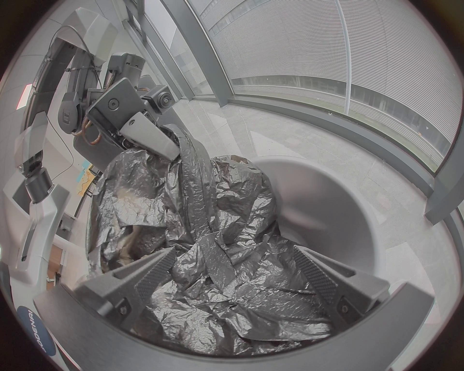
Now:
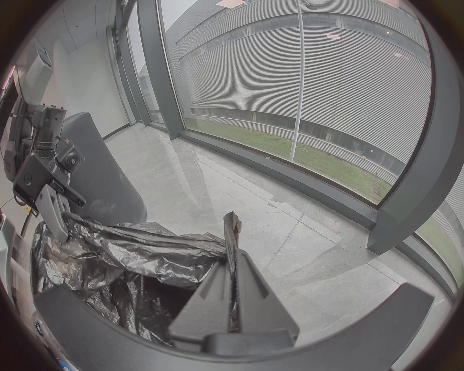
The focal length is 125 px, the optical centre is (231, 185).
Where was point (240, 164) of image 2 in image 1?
[301, 121]
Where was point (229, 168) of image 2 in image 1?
[290, 125]
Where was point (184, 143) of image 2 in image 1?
[235, 108]
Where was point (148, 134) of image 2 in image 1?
[194, 107]
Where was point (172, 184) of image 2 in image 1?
[232, 143]
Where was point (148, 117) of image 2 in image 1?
[191, 92]
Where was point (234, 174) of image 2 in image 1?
[296, 130]
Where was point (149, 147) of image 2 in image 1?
[199, 117]
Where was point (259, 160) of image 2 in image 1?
[321, 116]
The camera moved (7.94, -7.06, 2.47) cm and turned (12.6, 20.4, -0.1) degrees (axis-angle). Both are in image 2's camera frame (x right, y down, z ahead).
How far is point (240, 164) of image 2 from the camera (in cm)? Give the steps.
Same point in image 1: (301, 121)
Lens distortion: too large to triangulate
Depth by eye ≈ 63.6 cm
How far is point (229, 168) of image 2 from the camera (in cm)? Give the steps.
Same point in image 1: (290, 125)
Lens distortion: too large to triangulate
Depth by eye ≈ 62.2 cm
